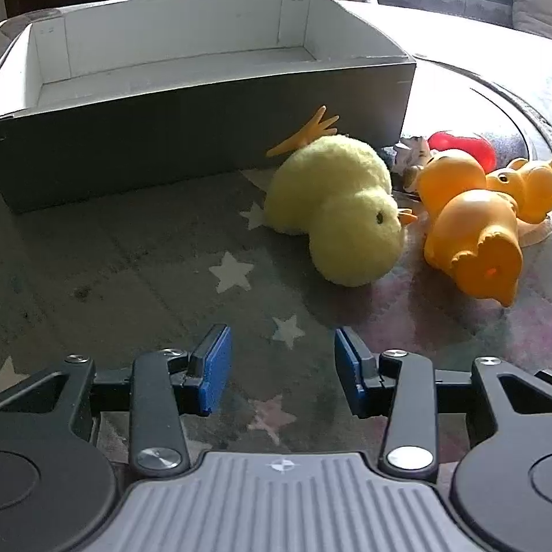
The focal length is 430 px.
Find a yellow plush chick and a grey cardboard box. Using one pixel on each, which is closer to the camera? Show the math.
Yellow plush chick: at (339, 210), depth ≈ 19.5 cm
Grey cardboard box: at (188, 136), depth ≈ 24.0 cm
Depths: 19.5 < 24.0
Closer: yellow plush chick
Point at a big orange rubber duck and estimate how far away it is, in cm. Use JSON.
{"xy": [476, 238], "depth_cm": 18.7}
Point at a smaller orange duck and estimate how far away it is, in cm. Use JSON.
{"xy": [530, 185], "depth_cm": 24.7}
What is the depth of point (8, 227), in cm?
23.2
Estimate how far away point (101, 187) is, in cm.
24.7
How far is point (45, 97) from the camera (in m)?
0.332
